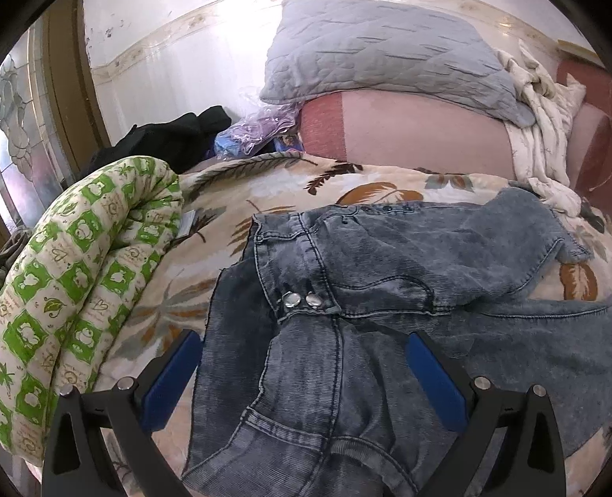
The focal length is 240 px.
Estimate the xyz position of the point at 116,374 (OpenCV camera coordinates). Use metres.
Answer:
(-0.201, 0.130, 0.170)

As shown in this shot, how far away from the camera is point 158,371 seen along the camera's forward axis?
2.70 inches

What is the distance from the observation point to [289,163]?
46.6 cm

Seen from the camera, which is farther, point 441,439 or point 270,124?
point 270,124

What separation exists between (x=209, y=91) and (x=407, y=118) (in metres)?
0.657

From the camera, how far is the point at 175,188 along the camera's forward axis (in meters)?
0.351

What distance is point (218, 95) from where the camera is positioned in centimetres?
67.7

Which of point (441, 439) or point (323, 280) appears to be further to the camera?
point (323, 280)

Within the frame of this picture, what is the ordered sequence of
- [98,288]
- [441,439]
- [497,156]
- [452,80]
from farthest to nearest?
[497,156] > [452,80] > [98,288] > [441,439]

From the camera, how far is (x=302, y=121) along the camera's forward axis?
502 millimetres

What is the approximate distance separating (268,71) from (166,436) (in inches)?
24.26

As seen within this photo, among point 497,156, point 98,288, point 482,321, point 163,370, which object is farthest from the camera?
point 497,156

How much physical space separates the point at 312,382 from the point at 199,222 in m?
0.317

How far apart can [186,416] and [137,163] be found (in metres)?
0.317

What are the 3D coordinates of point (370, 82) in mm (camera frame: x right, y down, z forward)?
(136, -352, 408)

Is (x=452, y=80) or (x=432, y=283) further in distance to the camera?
(x=452, y=80)

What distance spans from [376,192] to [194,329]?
1.154ft

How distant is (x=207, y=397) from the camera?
0.502ft

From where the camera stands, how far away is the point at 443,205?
33.3 cm

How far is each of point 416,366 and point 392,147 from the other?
46.9 centimetres

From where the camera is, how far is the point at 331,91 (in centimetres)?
45.5

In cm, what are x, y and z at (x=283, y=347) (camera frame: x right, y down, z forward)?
(-1.8, 8.0, 18.4)

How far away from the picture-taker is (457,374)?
0.066 meters
